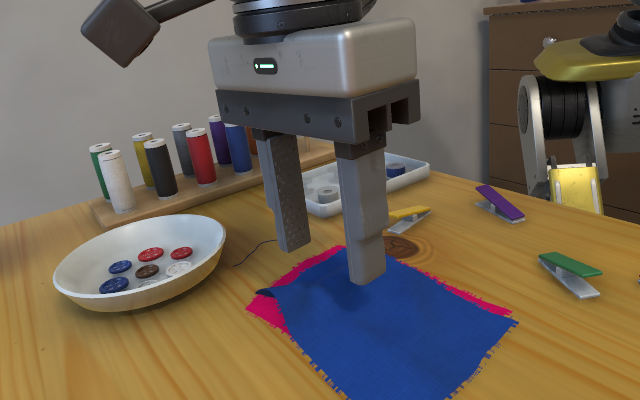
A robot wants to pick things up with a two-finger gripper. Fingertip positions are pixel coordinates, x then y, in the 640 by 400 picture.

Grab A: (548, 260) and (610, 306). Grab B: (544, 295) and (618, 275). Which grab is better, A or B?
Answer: B

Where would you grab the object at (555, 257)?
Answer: [[518, 279], [610, 263]]

